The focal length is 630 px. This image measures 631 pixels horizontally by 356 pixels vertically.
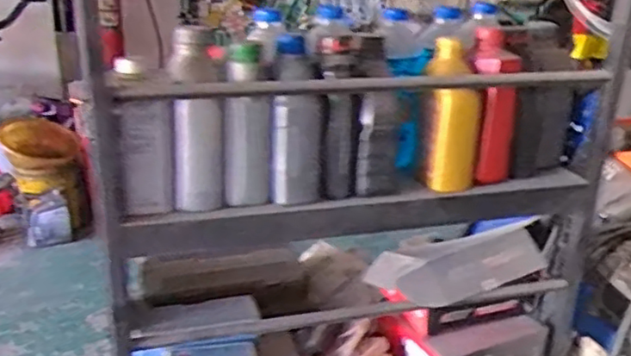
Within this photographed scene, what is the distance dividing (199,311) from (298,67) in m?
0.474

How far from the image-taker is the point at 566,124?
3.438ft

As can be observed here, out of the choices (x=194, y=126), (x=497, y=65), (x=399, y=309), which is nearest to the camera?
(x=194, y=126)

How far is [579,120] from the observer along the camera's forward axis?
3.489 ft

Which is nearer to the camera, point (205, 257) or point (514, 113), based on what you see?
point (514, 113)

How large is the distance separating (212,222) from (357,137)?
22.9 cm

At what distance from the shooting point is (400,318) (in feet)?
3.628

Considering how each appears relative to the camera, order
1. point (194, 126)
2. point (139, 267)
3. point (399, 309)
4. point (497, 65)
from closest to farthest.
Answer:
1. point (194, 126)
2. point (497, 65)
3. point (399, 309)
4. point (139, 267)

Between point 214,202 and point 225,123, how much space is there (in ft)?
0.393

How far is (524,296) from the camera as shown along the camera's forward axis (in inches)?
42.01

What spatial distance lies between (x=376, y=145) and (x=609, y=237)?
0.716m

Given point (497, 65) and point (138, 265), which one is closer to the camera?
point (497, 65)

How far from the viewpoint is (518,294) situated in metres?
1.057

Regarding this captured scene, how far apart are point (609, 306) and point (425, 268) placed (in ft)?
1.717

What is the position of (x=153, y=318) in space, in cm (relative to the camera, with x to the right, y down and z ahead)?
(-26.2, 22.7, 102.6)

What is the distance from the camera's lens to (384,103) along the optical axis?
867 millimetres

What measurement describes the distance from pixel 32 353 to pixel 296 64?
209.5 centimetres

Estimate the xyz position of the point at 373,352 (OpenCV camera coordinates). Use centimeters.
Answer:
(9.8, 29.6, 108.0)

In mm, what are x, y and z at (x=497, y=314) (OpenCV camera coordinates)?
(312, 234, 1090)

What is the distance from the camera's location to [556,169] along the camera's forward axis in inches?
40.59

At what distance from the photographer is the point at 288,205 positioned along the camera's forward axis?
87.9 cm

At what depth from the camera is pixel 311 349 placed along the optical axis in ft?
3.549

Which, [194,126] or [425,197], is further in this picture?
[425,197]
